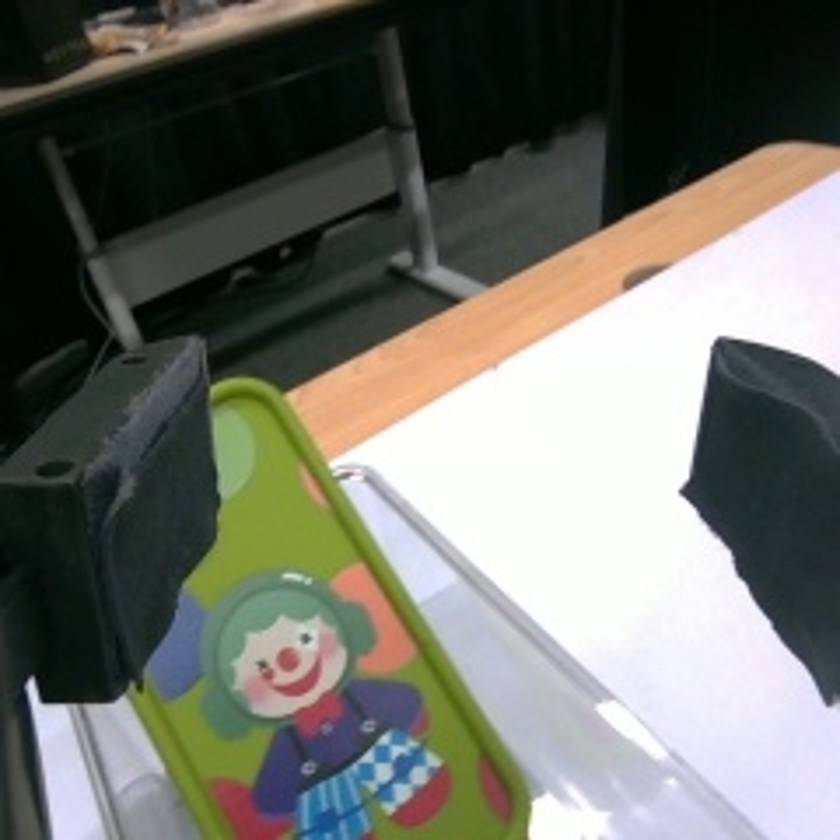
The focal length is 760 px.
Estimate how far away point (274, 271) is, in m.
2.160
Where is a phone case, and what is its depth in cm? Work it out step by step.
Location: (327, 740)
Endpoints: (156, 745), (404, 588)
Apparent span = sqrt((404 - 156)^2 + (745 - 588)^2) = 294 px
Real span ≈ 7.3 cm
Distance from the camera = focal length * real span / apparent span = 760 * 7.3 / 294 = 18.9 cm
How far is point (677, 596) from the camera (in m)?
0.262
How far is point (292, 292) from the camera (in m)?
2.037
